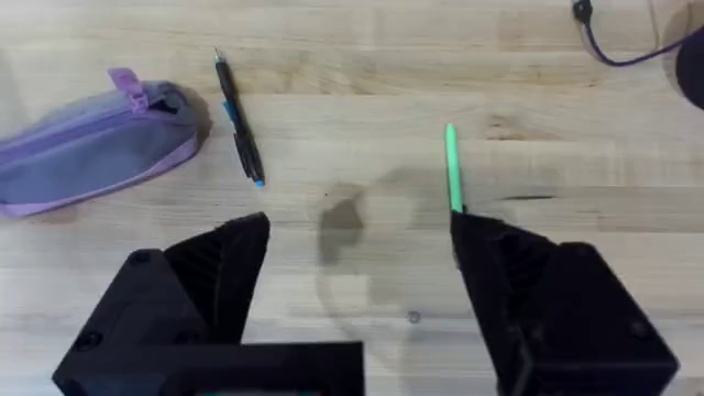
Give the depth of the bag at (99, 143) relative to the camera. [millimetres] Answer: 328
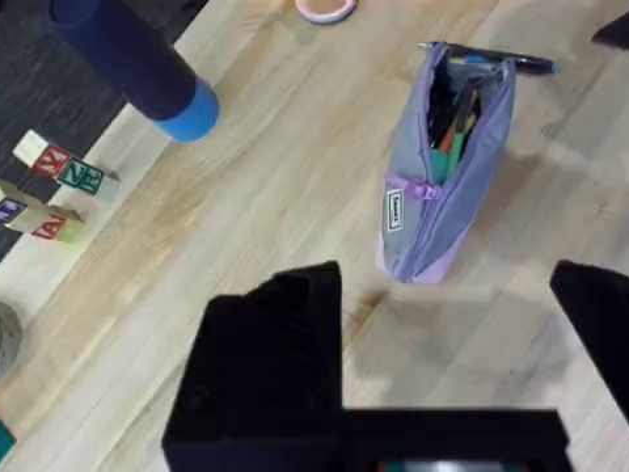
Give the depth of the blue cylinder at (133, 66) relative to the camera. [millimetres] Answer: 456
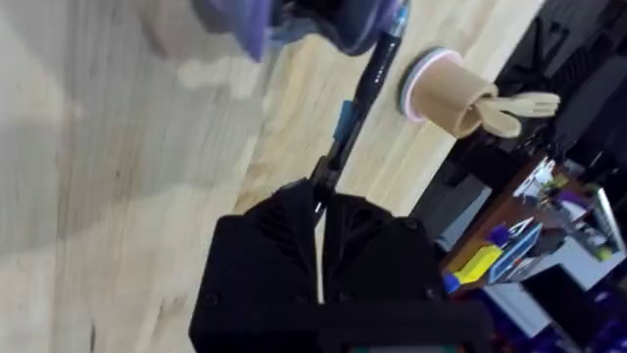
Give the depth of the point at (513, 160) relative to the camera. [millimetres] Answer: 1232
